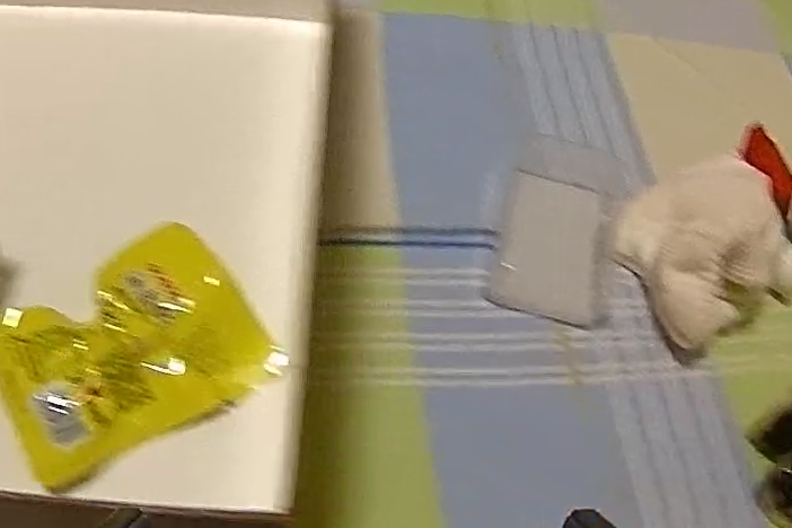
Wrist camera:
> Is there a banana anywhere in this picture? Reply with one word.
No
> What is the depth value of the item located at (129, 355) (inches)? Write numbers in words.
Twelve inches
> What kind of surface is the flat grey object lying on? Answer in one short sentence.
It is lying on a fabric with blue, green and beige checks and pale stripes.
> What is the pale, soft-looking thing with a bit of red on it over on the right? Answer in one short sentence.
It looks like a cream-coloured plush toy with a red piece attached.
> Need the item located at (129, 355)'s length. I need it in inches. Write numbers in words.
Four inches
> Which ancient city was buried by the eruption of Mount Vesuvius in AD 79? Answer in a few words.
Pompeii, in Roman Italy
